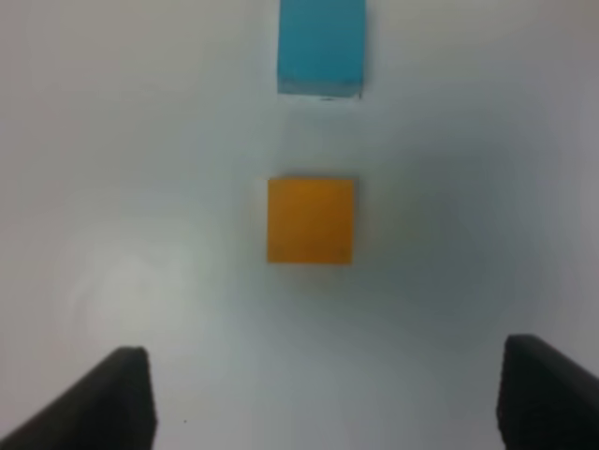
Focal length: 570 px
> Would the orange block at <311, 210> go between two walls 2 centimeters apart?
no
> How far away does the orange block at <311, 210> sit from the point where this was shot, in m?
0.265 meters
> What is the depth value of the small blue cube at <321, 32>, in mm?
268 millimeters
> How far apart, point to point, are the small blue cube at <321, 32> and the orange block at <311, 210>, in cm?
8.3 centimeters
